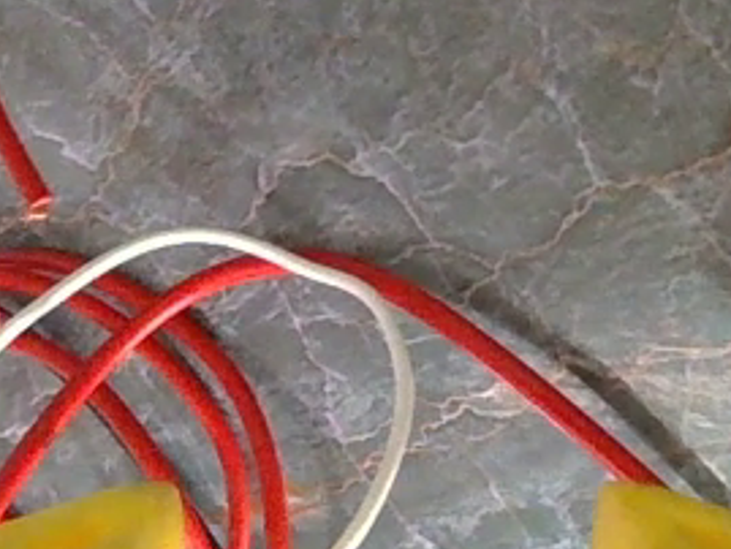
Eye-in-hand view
The spot at x=313, y=104 sits 5.0in from the camera.
Measured from the camera, the spot at x=504, y=305 is 4.9in away.
The spot at x=14, y=142 and the spot at x=368, y=202 are 2.4in apart.
By my estimate, the spot at x=14, y=142 is 6.2in from the camera.
